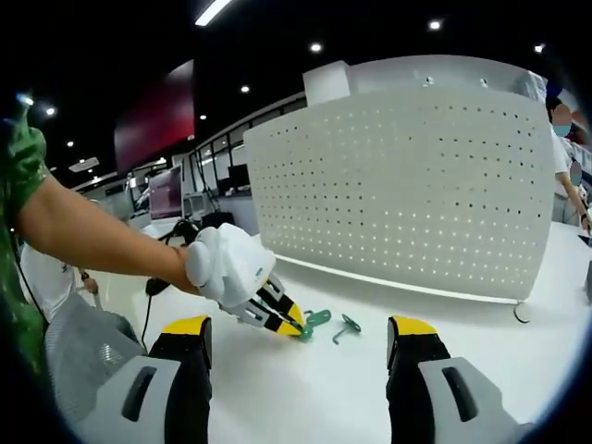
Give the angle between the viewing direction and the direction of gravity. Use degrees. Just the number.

74

